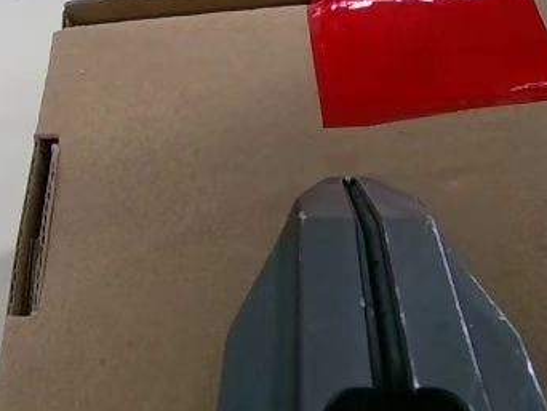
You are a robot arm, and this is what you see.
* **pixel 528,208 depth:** 0.10 m
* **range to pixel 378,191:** 0.09 m
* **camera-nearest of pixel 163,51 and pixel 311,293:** pixel 311,293
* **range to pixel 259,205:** 0.10 m
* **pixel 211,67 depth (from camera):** 0.12 m
